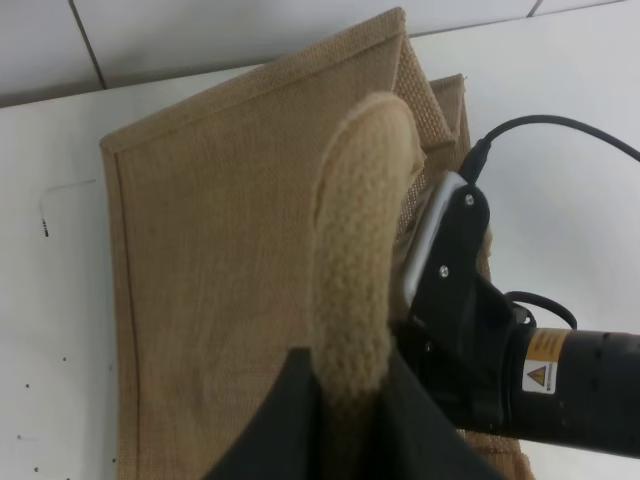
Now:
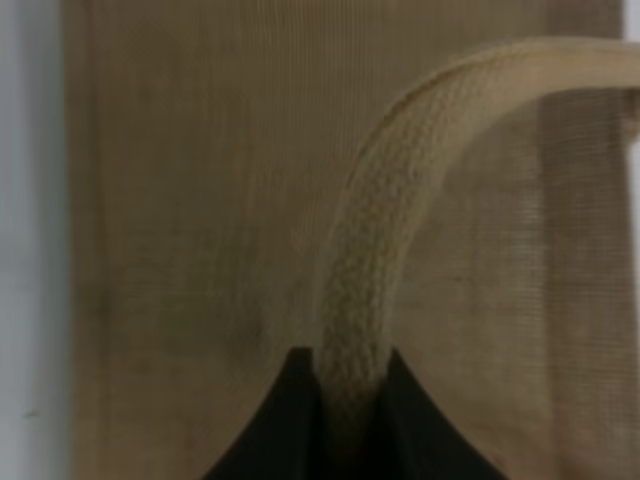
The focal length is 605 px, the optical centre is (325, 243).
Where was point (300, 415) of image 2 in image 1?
on the gripper
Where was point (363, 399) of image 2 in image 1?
on the gripper
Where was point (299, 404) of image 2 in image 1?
on the gripper
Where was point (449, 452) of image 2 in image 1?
on the gripper
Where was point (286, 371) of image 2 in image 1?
on the gripper
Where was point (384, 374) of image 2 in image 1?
on the gripper
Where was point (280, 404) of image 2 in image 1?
on the gripper
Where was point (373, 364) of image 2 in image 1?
on the gripper
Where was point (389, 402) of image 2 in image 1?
on the gripper
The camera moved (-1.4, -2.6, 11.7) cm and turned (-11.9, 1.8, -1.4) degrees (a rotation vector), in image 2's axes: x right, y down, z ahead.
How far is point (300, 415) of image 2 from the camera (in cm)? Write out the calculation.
Match in image 1: it moves with the camera, so can't triangulate
Estimated depth ~ 9.3 cm
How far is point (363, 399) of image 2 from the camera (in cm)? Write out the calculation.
Match in image 1: it moves with the camera, so can't triangulate
Estimated depth ~ 10.1 cm
